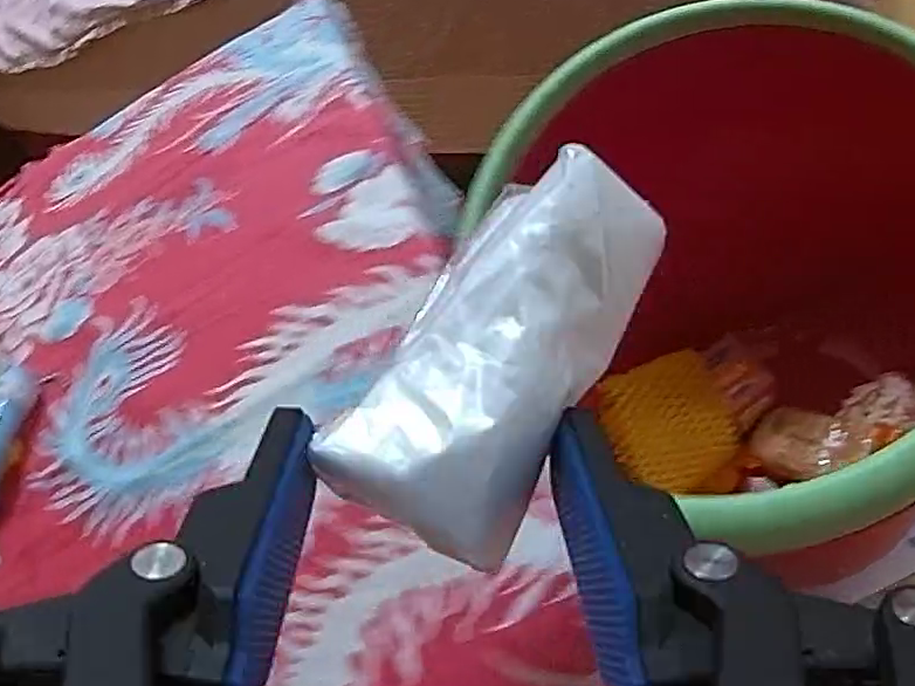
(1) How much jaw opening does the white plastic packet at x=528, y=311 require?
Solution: 3.0 cm
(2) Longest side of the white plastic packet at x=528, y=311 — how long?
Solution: 6.8 cm
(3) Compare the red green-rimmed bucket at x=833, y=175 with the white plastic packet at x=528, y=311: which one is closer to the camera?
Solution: the white plastic packet
